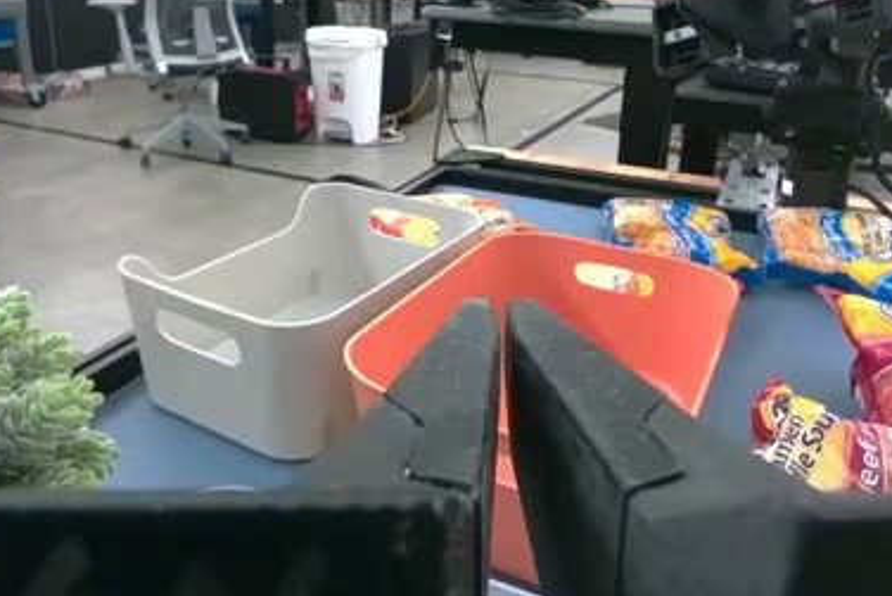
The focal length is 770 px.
What side-to-side motion aligns the claw with the orange tray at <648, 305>? Use cm. right: 11.5 centimetres
How far away along the pointing direction is the orange tray from the gripper fingertips? Use cm. approximately 30.3 centimetres
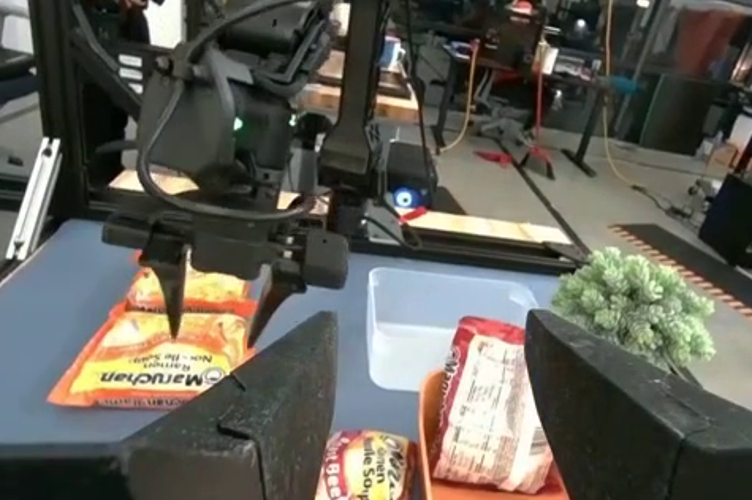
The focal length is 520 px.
What side-to-side motion aligns the claw with the orange maruchan packet at <136, 369>? Use cm. left: 22.2 centimetres
How far away along the pointing direction is the orange maruchan packet at <136, 369> from the gripper fingertips? Use cm. approximately 26.3 centimetres
